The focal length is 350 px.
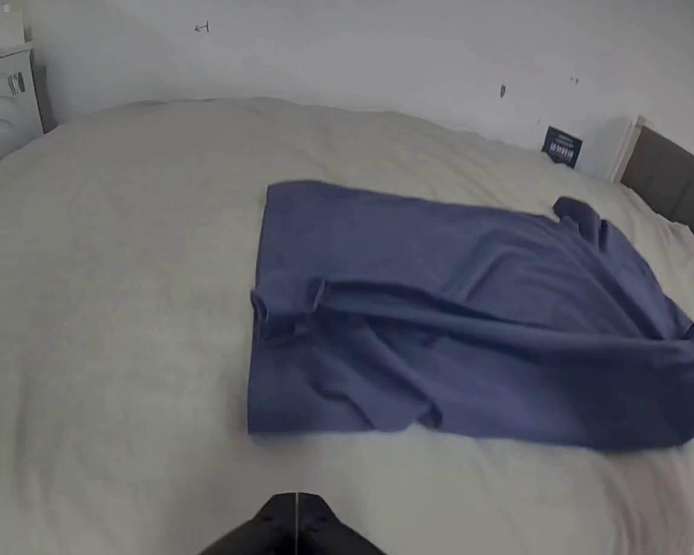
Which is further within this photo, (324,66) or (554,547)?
(324,66)

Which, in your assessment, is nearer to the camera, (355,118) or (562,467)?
(562,467)

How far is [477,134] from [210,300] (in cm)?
105.4

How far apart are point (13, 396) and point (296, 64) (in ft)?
3.67

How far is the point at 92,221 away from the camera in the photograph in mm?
323

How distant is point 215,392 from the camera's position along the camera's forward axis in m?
0.19

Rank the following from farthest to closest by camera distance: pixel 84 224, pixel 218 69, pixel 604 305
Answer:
1. pixel 218 69
2. pixel 604 305
3. pixel 84 224

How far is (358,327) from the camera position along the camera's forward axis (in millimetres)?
244

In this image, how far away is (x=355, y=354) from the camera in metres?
0.23

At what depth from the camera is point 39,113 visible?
2.704 ft

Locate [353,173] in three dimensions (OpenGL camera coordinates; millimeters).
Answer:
(11, 150, -489)

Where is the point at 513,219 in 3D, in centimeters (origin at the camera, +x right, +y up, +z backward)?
(22.9, 8.7, -44.8)

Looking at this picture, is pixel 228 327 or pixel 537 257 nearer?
pixel 228 327

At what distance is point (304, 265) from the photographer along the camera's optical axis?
29.8 centimetres

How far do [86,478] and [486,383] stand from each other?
267mm

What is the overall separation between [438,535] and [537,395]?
0.453ft

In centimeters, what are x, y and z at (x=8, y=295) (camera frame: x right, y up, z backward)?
(-31.3, 0.4, -21.9)

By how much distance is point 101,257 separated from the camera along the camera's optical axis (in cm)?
27.5

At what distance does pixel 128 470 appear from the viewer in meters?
0.14

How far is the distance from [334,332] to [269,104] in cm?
84.6

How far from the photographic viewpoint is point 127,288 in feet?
0.81

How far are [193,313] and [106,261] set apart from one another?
123 millimetres

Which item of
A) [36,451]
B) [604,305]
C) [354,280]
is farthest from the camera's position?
[604,305]
